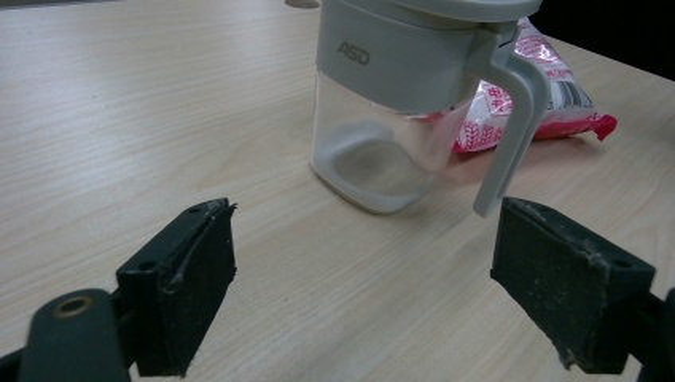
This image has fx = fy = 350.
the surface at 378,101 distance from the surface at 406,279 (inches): 3
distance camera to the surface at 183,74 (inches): 12
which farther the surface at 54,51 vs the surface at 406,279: surface at 54,51
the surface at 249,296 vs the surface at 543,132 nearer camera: surface at 249,296
